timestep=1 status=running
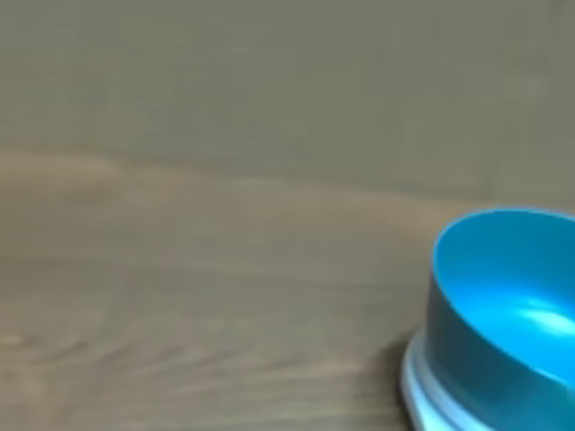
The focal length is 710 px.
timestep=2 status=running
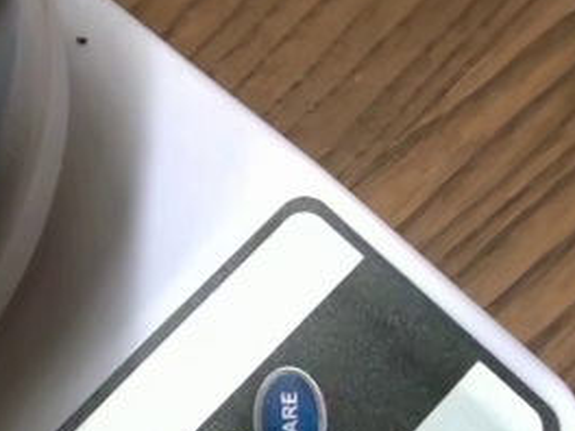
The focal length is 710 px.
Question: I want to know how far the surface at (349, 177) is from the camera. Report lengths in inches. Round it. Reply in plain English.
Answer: The surface at (349, 177) sits 6 inches from the camera.

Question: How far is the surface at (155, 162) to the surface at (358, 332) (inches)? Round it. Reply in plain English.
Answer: The surface at (155, 162) and the surface at (358, 332) sit about 2 inches from each other.

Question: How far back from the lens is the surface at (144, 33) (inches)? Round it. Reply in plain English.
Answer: In this image, the depth of the surface at (144, 33) is roughly 5 inches.

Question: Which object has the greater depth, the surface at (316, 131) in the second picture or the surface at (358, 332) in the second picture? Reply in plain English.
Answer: Ranking the surface at (316, 131) in the second picture and the surface at (358, 332) in the second picture by depth, the farther comes out as the surface at (316, 131) in the second picture.

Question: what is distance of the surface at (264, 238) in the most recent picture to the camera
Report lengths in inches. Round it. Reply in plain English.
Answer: Relative to the camera, the surface at (264, 238) in the most recent picture sits at a depth of 5 inches.

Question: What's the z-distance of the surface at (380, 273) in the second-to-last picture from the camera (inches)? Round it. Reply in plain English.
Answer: The camera sees the surface at (380, 273) in the second-to-last picture at a depth of 22 inches.

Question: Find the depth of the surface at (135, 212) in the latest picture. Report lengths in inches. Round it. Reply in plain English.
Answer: Seen from the camera, the surface at (135, 212) in the latest picture lies at a depth of 5 inches.

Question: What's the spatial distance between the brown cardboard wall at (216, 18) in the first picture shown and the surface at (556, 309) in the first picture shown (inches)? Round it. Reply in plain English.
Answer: The real-world distance between the brown cardboard wall at (216, 18) in the first picture shown and the surface at (556, 309) in the first picture shown is approximately 14 inches.

